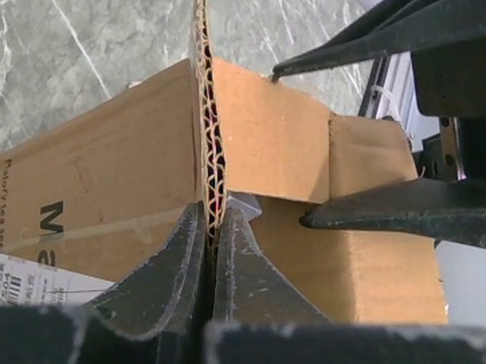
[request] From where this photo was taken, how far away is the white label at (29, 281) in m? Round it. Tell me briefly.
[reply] Maybe 0.25 m.
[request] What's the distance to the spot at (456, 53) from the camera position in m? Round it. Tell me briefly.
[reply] 0.23 m.
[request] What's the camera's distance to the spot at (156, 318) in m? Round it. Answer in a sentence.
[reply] It's roughly 0.07 m from the lens.
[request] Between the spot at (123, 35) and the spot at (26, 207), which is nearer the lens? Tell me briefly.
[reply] Closer: the spot at (26, 207)
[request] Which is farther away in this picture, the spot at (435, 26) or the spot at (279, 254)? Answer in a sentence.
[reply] That's the spot at (279, 254).
